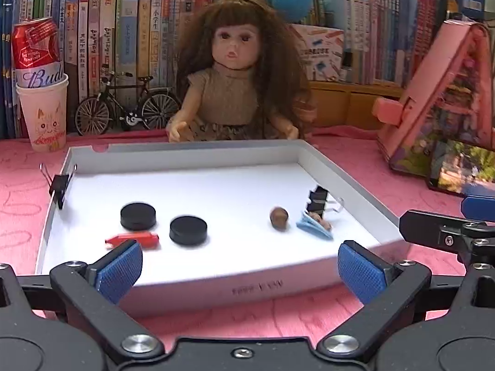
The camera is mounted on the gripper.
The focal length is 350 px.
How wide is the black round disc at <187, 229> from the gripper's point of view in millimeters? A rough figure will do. 32
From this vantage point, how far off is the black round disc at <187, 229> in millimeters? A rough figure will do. 291
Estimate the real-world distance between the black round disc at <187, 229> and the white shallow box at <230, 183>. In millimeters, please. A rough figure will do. 117
